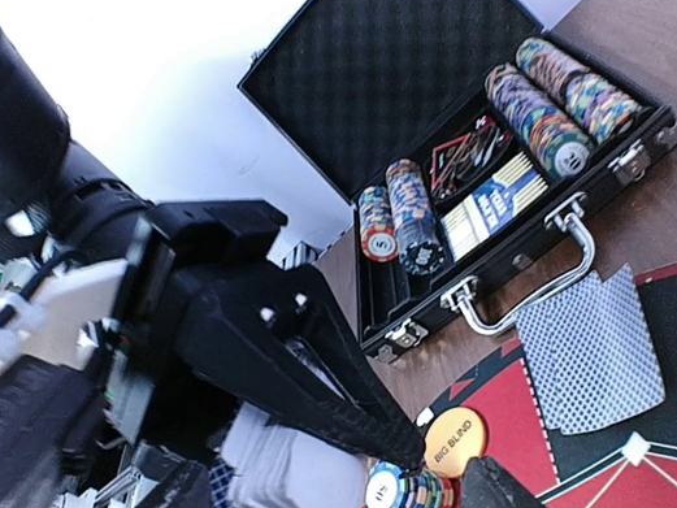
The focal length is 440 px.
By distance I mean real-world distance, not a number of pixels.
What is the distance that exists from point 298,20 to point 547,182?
1.095 feet

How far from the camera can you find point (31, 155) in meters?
0.120

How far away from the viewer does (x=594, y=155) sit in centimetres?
24.5

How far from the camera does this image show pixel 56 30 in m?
0.457

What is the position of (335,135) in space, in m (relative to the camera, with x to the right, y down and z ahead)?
(-0.003, -0.136, 0.498)

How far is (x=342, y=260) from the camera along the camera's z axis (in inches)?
21.34

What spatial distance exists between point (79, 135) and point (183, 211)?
0.574 meters

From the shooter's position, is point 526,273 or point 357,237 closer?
point 526,273

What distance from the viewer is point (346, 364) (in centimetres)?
13.9

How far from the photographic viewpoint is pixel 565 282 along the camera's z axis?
0.252 m

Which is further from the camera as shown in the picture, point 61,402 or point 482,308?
point 482,308

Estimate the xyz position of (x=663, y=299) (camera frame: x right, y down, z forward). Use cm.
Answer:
(17.8, 2.5, 19.6)

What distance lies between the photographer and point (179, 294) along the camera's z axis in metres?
0.111

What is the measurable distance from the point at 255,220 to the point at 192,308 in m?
0.044

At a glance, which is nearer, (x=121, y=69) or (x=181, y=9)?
(x=181, y=9)

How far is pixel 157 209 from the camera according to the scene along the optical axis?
11.6 cm

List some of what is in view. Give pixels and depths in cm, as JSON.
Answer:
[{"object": "orange button", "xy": [452, 439], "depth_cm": 26.3}, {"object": "open case", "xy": [426, 56], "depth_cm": 43.3}]

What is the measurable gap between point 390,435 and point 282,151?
1.686ft
